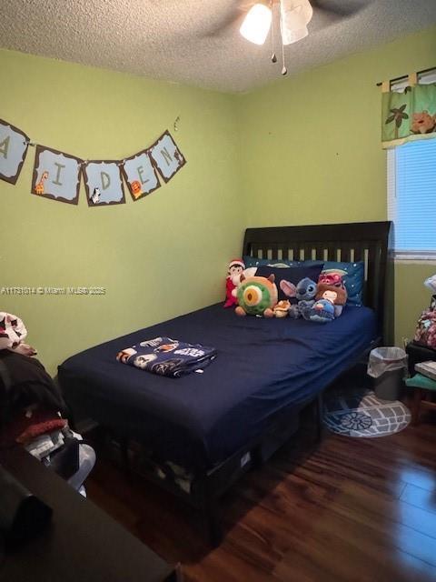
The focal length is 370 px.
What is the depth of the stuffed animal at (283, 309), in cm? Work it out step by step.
Edges: (281, 300), (281, 318)
Real size ≈ 12.9 cm
Size in pixels = 318 - 300 = 18 px
Depth = focal length · real size / size in pixels = 370 · 12.9 / 18 = 265.2 cm
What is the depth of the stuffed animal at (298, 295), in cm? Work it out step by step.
Edges: (306, 277), (306, 319)
Real size ≈ 29.8 cm
Size in pixels = 319 - 277 = 42 px
Depth = focal length · real size / size in pixels = 370 · 29.8 / 42 = 262.5 cm
